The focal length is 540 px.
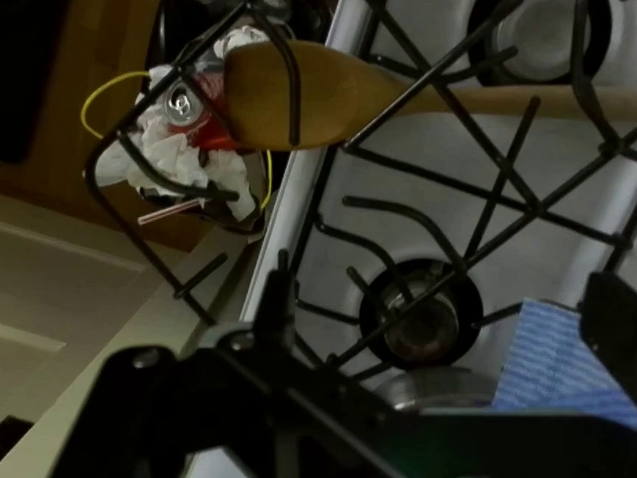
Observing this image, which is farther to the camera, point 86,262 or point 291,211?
point 86,262

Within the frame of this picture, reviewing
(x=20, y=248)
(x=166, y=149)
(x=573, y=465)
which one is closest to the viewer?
(x=573, y=465)

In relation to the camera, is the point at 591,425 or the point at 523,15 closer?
the point at 591,425

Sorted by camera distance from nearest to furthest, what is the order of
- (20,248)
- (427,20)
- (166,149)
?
(427,20) < (166,149) < (20,248)

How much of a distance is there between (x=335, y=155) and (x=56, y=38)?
1110 mm

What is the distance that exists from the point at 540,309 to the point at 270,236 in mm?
197

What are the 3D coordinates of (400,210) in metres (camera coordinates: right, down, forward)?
(0.062, -0.022, 0.402)

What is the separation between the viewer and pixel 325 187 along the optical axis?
39.6 centimetres

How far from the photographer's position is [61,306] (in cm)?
97.8

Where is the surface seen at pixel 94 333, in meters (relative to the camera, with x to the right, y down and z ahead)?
(-0.381, 0.162, 0.929)

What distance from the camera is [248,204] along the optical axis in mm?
676

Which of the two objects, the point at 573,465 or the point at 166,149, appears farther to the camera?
the point at 166,149

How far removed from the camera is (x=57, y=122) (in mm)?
1286

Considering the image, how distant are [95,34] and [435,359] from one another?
114.0 cm

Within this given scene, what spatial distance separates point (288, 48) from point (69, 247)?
3.413 feet

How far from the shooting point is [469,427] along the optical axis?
0.09 m

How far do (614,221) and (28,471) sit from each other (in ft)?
1.71

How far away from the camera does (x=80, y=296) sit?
1.03 m

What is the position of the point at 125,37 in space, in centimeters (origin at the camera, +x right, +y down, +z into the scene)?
(-43.6, -45.8, 122.8)

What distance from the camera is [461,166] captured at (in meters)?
0.39

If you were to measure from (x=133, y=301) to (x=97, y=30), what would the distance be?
629 mm

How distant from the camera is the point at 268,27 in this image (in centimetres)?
32.0

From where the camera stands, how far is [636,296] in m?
0.14
